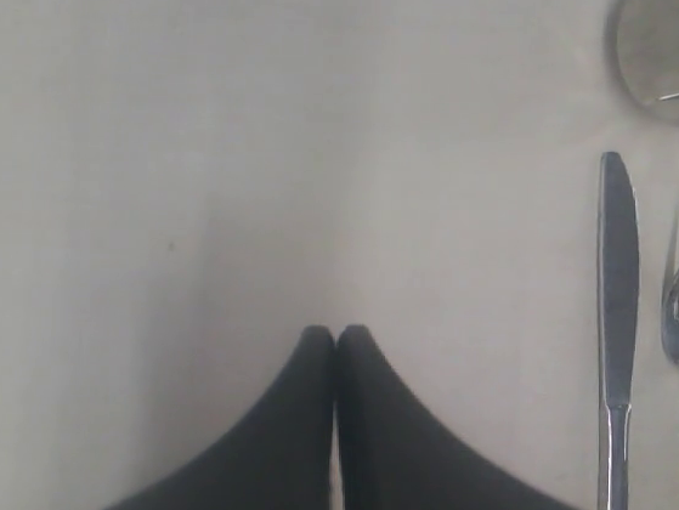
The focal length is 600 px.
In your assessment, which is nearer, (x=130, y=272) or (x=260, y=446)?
(x=260, y=446)

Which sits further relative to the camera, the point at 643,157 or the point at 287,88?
the point at 643,157

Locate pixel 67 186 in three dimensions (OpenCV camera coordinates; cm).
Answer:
(-9.2, -2.3, 20.2)

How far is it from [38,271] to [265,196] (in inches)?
3.12

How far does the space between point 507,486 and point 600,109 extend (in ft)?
0.687

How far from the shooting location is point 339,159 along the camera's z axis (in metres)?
0.219

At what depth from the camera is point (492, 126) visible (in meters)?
0.228

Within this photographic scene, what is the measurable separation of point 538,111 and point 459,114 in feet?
0.106

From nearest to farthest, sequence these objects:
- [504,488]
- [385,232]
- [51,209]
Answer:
1. [504,488]
2. [51,209]
3. [385,232]

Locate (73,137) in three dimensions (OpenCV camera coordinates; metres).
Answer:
(-0.090, -0.040, 0.201)

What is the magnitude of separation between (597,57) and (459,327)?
0.119 m

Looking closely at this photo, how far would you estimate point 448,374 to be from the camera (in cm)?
23.1

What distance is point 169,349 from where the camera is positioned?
8.34 inches

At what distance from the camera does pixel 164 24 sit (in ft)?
0.672

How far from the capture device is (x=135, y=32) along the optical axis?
20.3 cm

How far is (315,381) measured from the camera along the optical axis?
0.091 meters

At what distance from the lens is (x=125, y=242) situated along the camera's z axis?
207mm

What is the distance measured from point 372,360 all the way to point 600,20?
19.8cm

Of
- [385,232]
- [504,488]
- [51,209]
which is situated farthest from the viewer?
[385,232]

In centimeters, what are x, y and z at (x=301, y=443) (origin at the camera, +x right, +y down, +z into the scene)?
(-0.5, 2.3, 7.4)

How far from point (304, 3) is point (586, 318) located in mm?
163

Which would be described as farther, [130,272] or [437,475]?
[130,272]

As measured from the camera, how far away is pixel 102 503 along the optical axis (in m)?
0.210
